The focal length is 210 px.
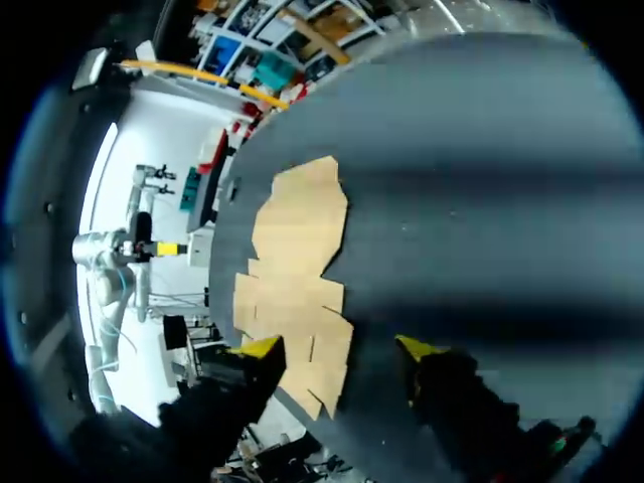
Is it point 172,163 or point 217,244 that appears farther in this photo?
point 172,163

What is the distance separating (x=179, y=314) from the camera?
1.53 meters

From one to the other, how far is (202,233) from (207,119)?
75.26 inches

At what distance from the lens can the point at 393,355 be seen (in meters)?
0.20

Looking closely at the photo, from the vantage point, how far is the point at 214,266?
705 mm

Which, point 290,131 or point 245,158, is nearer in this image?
point 290,131

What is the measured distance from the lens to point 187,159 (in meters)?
2.30

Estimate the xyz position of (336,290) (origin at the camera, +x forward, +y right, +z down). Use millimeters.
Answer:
(264, 0, 40)

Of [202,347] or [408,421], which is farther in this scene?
[202,347]

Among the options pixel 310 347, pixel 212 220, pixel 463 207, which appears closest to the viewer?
pixel 463 207

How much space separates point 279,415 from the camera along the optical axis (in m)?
1.71

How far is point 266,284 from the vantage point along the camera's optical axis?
15.50 inches

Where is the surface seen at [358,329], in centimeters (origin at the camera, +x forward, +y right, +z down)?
(23.5, 2.6, 8.2)

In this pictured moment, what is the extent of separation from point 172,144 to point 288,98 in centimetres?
188.2

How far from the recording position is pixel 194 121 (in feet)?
7.21

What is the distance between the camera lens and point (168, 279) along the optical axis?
2321 mm

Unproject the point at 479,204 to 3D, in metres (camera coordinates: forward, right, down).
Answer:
(0.155, 0.130, -0.049)

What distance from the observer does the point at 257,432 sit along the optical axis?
6.905 ft

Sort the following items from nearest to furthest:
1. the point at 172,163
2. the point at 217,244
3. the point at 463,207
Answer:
1. the point at 463,207
2. the point at 217,244
3. the point at 172,163

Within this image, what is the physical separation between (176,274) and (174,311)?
129.2cm

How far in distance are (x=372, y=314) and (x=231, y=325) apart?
472 mm

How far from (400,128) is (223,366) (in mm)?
284

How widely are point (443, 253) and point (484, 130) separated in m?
0.14
